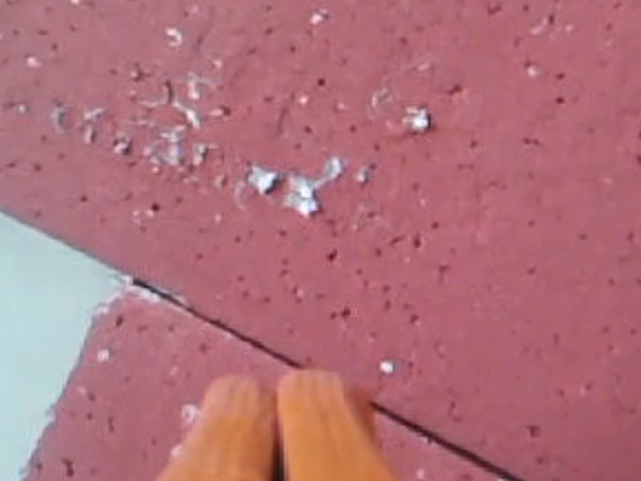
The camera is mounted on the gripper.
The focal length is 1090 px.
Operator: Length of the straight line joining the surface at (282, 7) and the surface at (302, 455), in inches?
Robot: 4.6 inches.
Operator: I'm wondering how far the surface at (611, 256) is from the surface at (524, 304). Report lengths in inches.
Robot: 0.7 inches.
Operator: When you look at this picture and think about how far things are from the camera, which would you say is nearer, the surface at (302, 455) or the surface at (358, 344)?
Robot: The surface at (302, 455).
